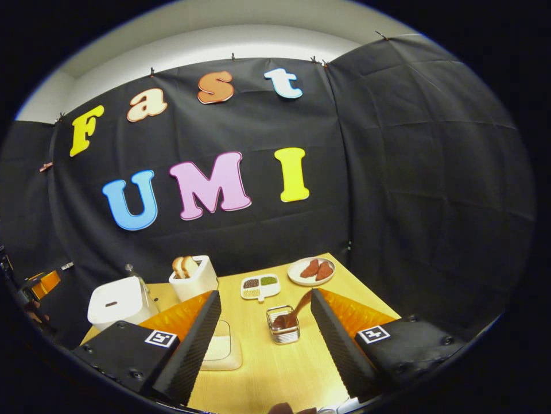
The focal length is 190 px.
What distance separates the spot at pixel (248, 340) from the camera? 40.1 cm
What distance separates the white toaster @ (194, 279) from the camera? 55.0 cm
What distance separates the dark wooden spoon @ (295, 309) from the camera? 39.4 cm
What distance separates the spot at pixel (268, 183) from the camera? 92.5 cm
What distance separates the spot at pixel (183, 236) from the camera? 84.0 cm
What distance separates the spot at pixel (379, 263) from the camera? 88.2 cm
